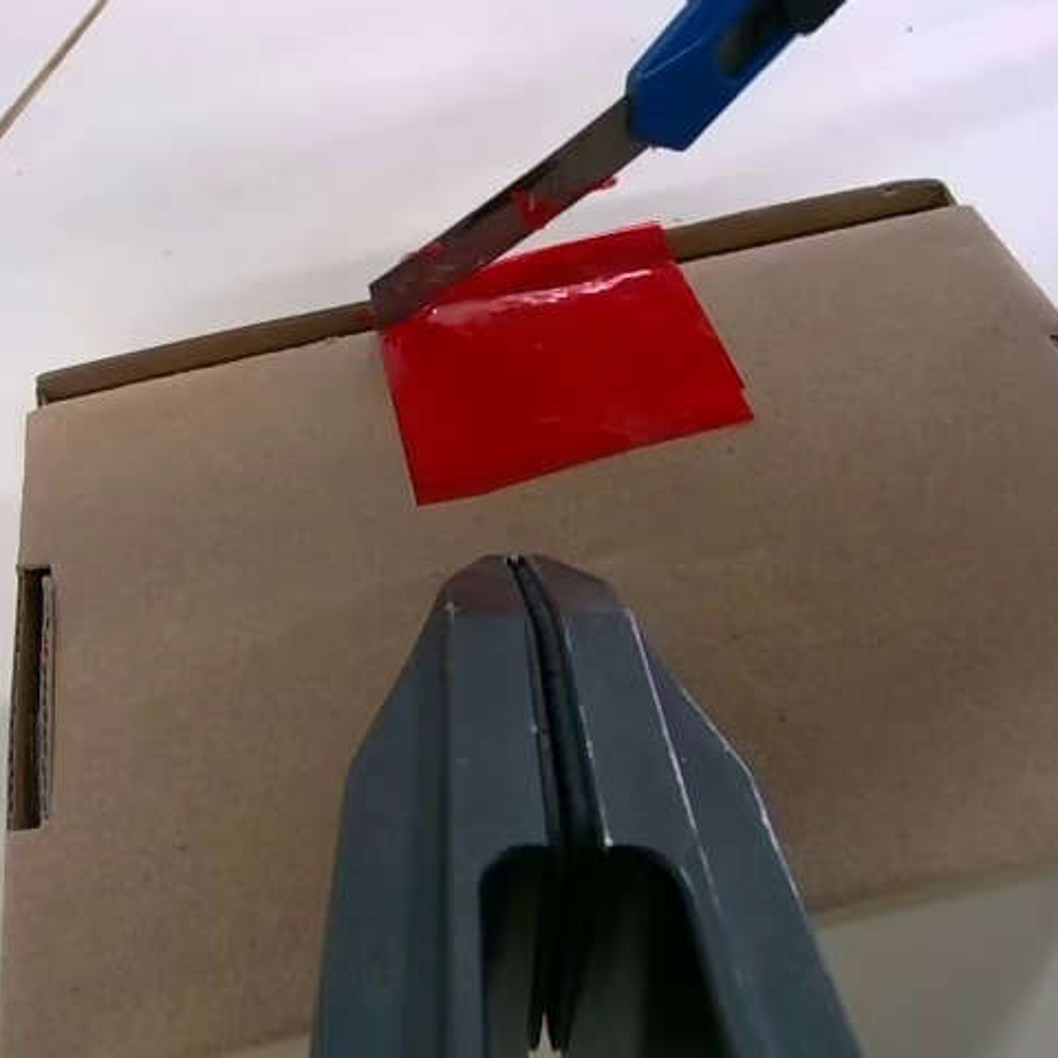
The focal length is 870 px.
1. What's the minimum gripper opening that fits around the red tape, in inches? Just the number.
1.9
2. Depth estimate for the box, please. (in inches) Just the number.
4.1
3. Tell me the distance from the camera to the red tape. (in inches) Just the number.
4.9
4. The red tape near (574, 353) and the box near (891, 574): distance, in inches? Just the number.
2.0
